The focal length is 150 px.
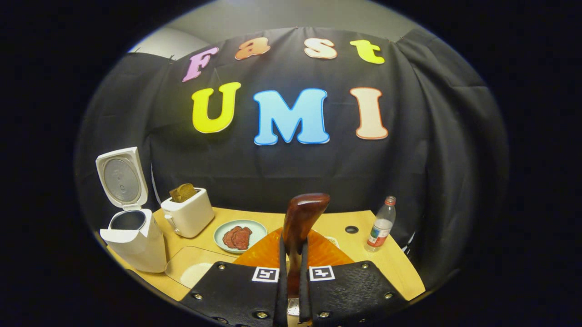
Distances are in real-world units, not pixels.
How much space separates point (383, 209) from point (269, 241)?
37.3 cm

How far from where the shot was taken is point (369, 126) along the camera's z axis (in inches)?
24.02

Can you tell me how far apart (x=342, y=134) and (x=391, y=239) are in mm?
559

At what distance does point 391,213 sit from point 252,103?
0.770 meters

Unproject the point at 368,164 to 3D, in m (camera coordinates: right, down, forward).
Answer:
(0.382, -0.011, 0.649)

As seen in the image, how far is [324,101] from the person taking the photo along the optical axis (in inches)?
24.17

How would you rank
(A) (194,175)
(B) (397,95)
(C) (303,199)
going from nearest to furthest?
(C) (303,199) < (B) (397,95) < (A) (194,175)

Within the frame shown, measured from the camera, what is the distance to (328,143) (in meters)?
0.653

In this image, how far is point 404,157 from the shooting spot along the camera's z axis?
22.90 inches

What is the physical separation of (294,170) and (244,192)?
30.5 centimetres

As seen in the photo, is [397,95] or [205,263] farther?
[397,95]

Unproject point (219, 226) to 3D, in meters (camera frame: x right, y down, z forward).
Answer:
(-0.294, 0.280, 0.498)

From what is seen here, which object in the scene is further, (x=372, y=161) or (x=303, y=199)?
(x=372, y=161)

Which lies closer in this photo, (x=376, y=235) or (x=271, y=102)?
(x=376, y=235)

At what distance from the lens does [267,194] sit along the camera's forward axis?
732mm

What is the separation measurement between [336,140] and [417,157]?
0.445m

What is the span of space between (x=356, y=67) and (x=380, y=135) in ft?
1.453

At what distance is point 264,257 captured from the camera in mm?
82

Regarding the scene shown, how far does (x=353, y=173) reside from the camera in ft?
2.187

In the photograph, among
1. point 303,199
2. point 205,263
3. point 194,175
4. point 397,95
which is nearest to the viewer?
point 303,199

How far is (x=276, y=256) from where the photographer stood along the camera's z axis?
0.084 metres

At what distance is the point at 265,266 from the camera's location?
0.231ft

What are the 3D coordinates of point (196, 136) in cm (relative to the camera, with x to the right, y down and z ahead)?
(-54.6, -20.0, 69.3)
